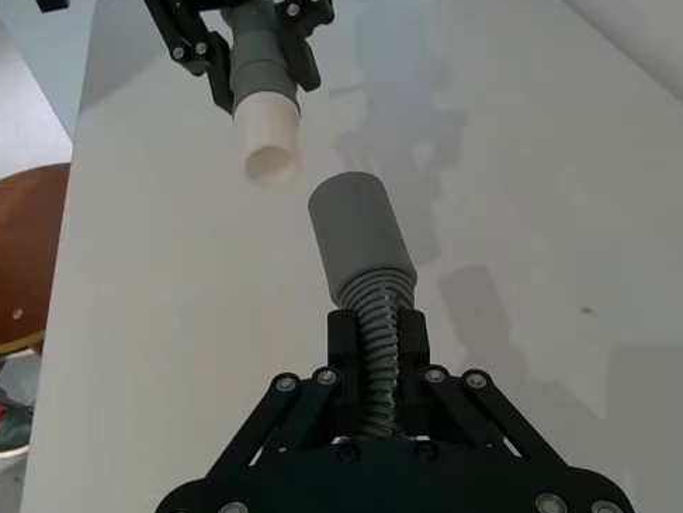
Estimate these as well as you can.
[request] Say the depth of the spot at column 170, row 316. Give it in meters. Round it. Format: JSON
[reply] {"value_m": 0.36}
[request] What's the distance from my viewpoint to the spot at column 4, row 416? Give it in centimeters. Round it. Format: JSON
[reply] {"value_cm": 124}
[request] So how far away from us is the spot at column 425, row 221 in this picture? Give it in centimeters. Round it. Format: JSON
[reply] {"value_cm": 40}
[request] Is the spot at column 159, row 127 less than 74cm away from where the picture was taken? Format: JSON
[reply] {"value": true}
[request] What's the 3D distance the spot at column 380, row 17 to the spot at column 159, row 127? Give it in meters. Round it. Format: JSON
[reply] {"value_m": 0.27}
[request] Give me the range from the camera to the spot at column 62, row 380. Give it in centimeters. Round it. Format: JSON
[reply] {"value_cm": 34}
